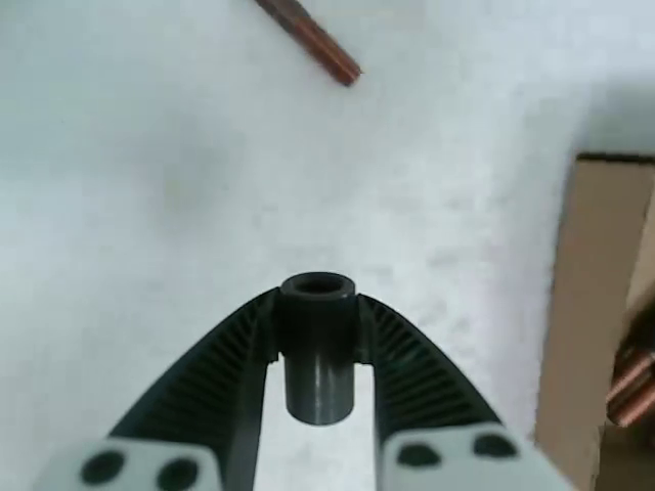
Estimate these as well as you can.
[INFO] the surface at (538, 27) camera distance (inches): 6.7
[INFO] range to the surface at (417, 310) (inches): 7.4
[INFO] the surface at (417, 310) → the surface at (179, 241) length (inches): 3.8
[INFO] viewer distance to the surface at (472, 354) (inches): 7.8
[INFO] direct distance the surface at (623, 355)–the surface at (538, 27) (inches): 6.2
